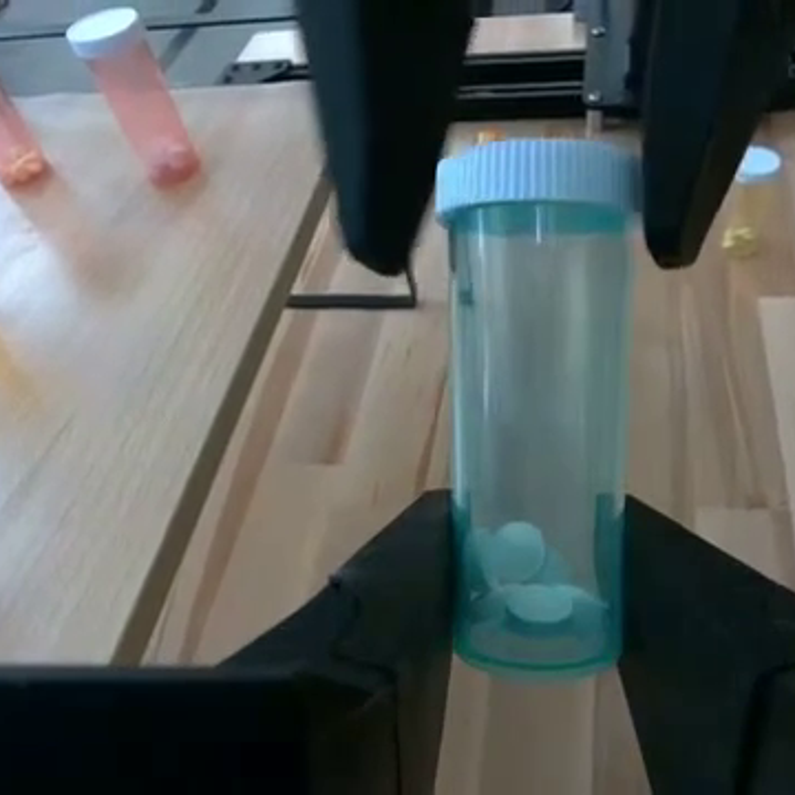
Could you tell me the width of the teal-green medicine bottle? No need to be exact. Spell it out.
One inch.
